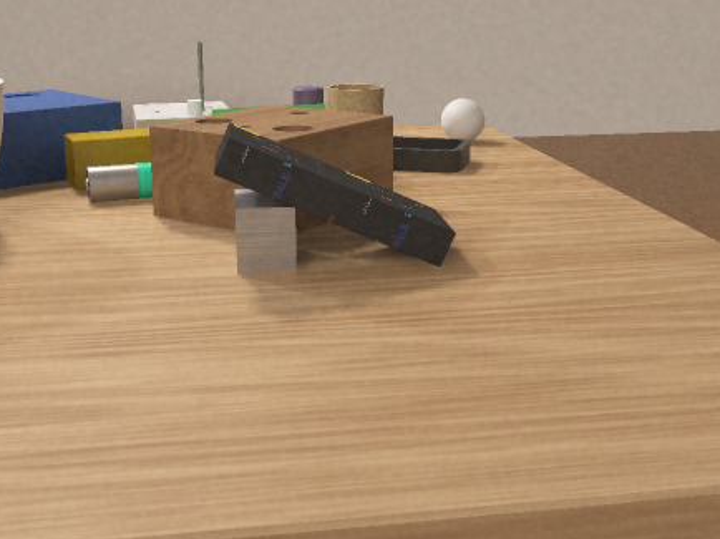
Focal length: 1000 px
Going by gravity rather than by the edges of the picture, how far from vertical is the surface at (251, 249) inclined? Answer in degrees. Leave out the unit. 0
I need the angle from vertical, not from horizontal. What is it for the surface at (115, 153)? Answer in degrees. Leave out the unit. 0
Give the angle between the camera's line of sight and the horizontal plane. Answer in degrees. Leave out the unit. 17
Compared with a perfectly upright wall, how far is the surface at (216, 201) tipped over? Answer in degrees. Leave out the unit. 0
